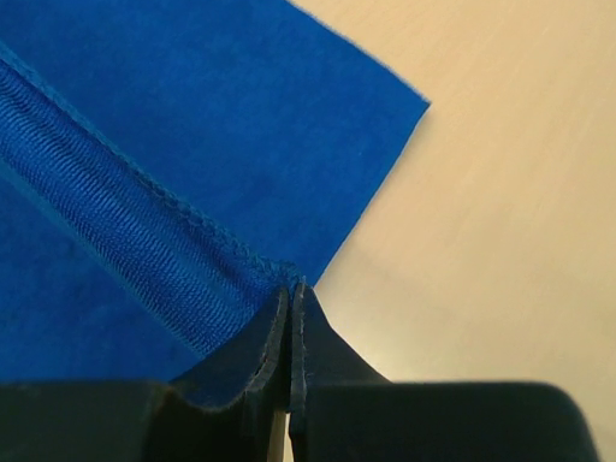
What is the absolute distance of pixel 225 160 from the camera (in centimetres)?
28.3

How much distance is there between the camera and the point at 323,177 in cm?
29.0

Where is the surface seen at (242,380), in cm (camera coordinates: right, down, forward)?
(-1.1, 2.5, 7.8)

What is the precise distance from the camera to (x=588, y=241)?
310 mm

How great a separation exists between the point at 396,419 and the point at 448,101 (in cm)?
31.4

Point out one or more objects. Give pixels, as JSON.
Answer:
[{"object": "towel", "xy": [104, 184]}]

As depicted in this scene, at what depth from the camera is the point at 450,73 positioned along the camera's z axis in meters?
0.322

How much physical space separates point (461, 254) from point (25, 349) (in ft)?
0.827

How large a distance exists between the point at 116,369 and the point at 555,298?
26.4 centimetres

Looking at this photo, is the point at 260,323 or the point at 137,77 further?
the point at 137,77

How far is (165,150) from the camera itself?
0.914 feet

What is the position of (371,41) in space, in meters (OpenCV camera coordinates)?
(0.042, -0.127, 0.318)

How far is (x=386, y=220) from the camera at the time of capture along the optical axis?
0.963 feet

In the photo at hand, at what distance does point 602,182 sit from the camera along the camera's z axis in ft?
1.054

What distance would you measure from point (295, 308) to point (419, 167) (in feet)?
0.674

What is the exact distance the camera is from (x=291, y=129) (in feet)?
0.965

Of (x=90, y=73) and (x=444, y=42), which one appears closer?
(x=90, y=73)

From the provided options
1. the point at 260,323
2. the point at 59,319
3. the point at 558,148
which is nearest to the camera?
the point at 260,323
